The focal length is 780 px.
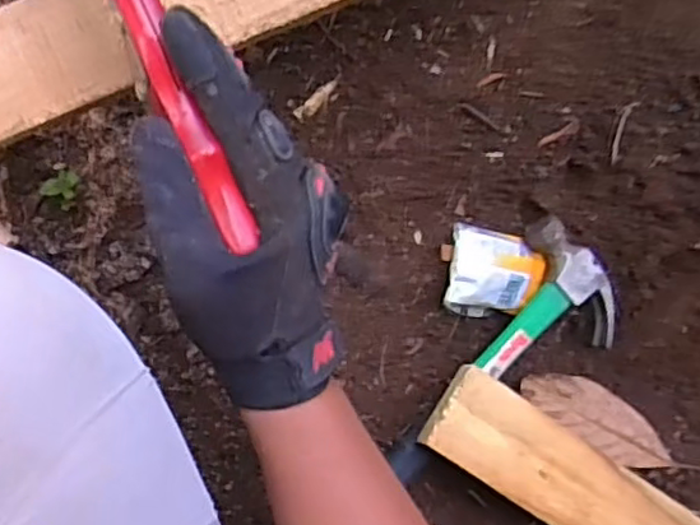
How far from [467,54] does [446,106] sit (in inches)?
1.38

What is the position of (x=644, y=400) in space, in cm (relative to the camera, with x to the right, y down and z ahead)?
(20.7, 10.4, 59.2)

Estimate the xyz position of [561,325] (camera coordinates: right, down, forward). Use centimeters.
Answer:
(14.7, 5.0, 58.9)

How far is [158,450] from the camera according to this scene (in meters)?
0.313

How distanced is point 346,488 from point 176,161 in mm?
183

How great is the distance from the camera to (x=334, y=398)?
40.4cm

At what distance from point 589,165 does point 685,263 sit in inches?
3.85

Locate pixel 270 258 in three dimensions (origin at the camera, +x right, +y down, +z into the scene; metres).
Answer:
(-0.037, -0.001, 0.346)

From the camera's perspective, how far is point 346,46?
53.8cm

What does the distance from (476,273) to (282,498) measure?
0.225 metres

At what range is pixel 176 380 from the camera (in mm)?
501

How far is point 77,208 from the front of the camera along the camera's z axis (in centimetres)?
49.9

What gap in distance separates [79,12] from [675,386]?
471 mm

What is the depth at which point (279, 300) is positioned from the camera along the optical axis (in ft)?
1.176

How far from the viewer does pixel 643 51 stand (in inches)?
23.52

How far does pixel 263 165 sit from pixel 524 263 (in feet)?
0.908

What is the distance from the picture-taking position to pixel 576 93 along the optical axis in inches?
22.98

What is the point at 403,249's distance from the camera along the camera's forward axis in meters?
0.561
